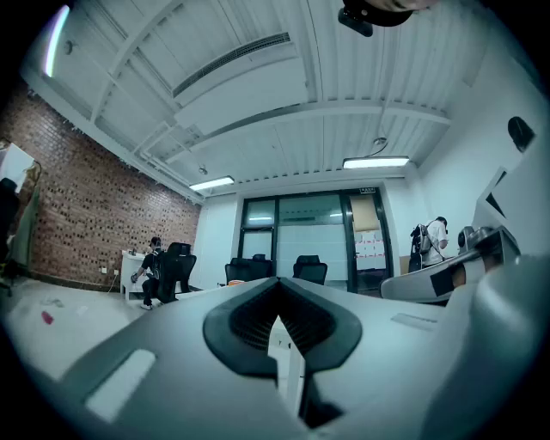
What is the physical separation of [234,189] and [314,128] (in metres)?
2.42

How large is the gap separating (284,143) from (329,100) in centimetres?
99.2

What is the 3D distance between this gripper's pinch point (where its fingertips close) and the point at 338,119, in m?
2.22

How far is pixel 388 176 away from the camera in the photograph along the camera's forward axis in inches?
89.76

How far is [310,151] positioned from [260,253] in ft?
7.99

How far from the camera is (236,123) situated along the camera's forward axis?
63.36 inches

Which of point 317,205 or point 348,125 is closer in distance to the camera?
point 348,125

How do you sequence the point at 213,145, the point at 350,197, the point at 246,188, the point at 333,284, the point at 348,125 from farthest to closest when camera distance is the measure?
the point at 246,188, the point at 350,197, the point at 333,284, the point at 213,145, the point at 348,125

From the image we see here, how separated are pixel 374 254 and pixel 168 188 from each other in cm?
491.3

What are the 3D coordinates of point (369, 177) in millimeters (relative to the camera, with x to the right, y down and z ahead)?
(2028, -830, 2402)

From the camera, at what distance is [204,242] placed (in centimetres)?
314.4

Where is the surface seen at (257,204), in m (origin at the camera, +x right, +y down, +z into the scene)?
(-0.523, -0.312, 3.472)

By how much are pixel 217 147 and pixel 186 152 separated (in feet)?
1.93

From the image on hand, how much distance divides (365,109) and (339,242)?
239.8cm

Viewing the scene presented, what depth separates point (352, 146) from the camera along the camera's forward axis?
1.96m

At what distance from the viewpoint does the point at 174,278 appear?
1.27m

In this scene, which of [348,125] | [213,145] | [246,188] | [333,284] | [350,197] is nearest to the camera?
[348,125]

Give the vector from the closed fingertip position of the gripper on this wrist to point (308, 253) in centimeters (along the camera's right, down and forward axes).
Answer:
(69.2, 76.3, 259.1)

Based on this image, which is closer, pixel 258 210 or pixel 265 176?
pixel 265 176

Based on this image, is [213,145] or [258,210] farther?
[258,210]

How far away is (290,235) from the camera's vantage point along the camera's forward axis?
9.657 feet

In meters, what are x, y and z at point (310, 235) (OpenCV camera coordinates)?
(0.758, 0.455, 2.813)

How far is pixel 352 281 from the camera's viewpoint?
2238mm

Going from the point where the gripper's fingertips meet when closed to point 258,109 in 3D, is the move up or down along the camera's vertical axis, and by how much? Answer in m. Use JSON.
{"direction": "up", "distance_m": 1.244}

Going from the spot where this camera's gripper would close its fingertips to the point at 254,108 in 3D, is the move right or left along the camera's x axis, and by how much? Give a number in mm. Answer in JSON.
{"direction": "left", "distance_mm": 251}

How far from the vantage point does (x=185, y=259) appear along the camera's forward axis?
1.43 metres

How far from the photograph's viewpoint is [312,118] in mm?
1571
